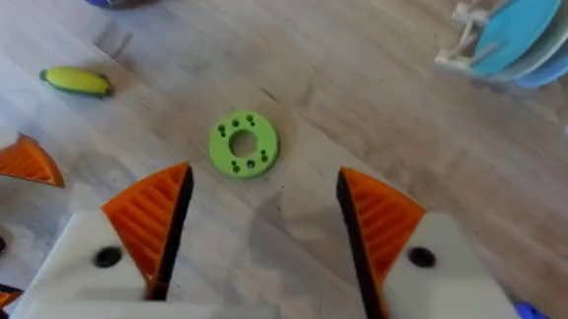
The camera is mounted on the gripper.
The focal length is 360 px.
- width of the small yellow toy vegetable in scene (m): 0.036
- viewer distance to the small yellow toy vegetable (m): 0.486
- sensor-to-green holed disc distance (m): 0.483
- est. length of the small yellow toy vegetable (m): 0.100
